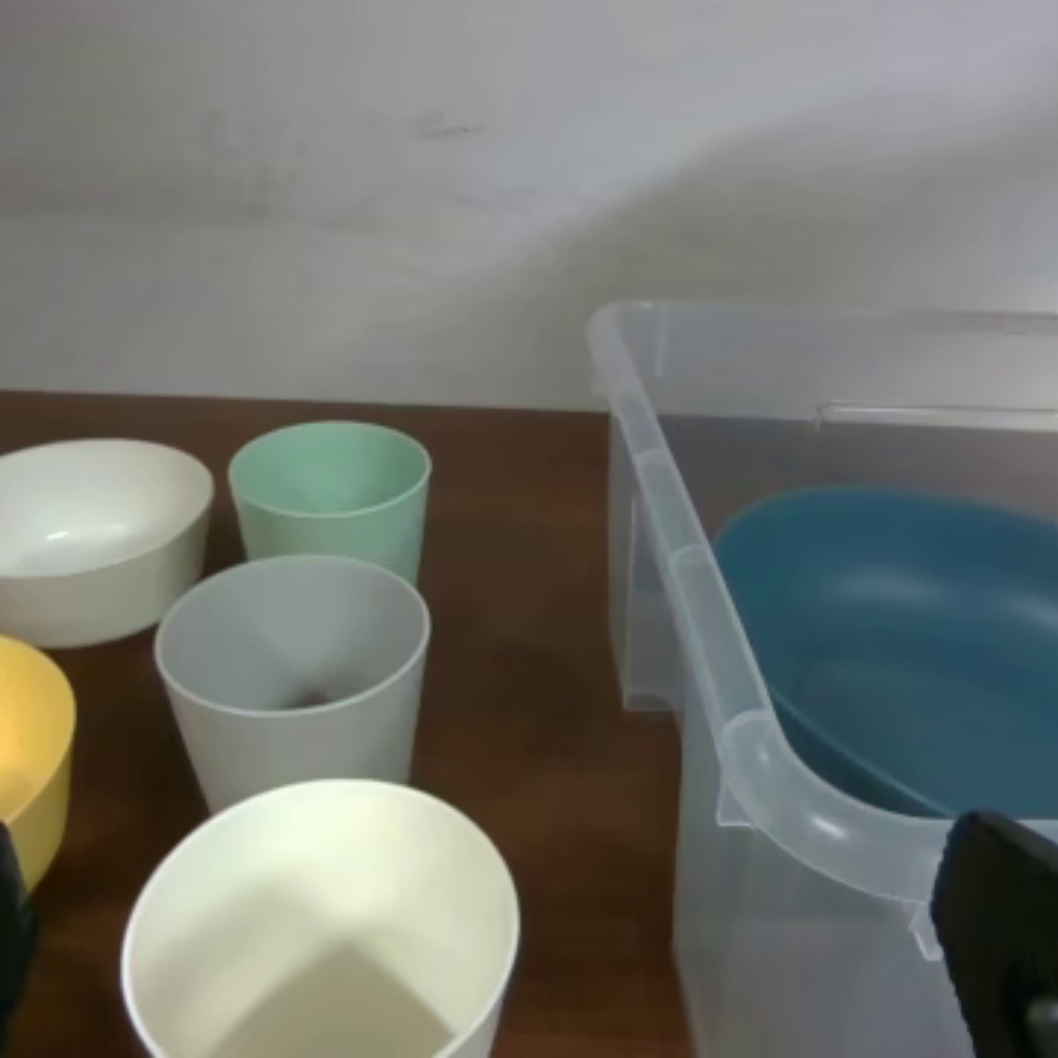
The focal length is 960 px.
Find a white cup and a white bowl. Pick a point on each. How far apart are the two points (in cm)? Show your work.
White cup: pixel (292, 636), depth ≈ 31.2 cm
White bowl: pixel (63, 527), depth ≈ 45.1 cm
Offset in the image plane ≈ 14.3 cm
Depth offset = 45.1 − 31.2 = 13.9 cm
Distance = √(offset in the image plane² + depth offset²) = √(14.3² + 13.9²) = 19.9 cm
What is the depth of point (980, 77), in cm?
53.0
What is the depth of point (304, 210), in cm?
57.9
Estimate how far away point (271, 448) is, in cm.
38.2
